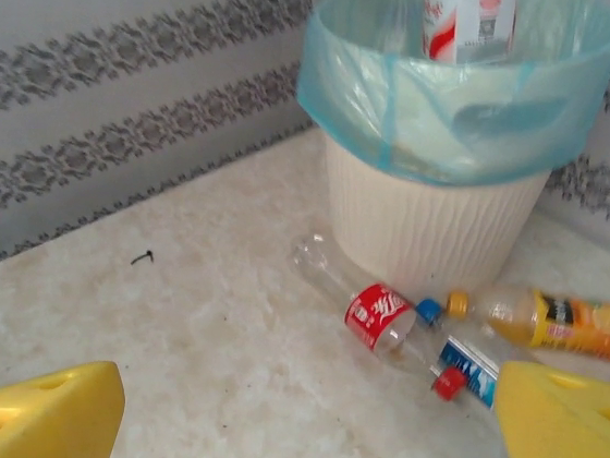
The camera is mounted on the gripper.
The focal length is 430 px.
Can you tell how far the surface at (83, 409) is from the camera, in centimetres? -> 8.0 cm
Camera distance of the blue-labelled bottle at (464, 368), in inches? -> 15.9 in
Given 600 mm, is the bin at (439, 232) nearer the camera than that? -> Yes
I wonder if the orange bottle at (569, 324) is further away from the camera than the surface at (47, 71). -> No
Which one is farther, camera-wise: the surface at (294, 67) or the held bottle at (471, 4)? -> The surface at (294, 67)
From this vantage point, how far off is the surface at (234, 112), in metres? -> 0.774 m
